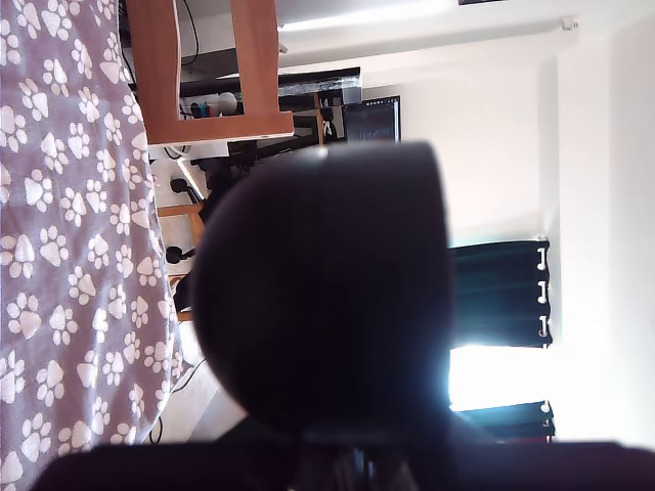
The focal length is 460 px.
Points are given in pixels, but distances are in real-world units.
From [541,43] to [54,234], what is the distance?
2788 mm

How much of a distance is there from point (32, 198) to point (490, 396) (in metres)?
3.73

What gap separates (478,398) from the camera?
360.9 cm

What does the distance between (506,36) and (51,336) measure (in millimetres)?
2609

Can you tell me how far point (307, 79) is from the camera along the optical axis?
3.628ft

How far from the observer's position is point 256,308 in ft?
0.22

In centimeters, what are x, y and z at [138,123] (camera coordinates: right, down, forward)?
(-21.7, -14.1, 51.5)

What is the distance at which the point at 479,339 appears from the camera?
352.7cm

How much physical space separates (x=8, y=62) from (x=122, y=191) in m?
0.16

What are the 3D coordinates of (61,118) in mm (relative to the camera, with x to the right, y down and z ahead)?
(-232, -113, 396)

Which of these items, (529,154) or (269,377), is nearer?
(269,377)

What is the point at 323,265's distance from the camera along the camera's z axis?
0.212ft

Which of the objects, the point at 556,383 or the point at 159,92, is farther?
the point at 556,383

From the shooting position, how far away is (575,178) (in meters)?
2.97

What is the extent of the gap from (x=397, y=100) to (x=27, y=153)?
276.7cm

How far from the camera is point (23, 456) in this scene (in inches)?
12.44

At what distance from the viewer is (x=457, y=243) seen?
3.46m

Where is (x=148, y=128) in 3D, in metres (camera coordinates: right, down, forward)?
(-0.237, -0.156, 0.593)

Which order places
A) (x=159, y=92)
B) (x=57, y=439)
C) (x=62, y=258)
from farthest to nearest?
(x=159, y=92) → (x=62, y=258) → (x=57, y=439)

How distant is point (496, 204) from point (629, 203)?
810 millimetres

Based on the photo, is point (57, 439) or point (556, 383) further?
point (556, 383)

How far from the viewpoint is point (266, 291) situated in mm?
67

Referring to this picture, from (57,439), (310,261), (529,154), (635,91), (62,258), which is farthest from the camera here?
(529,154)
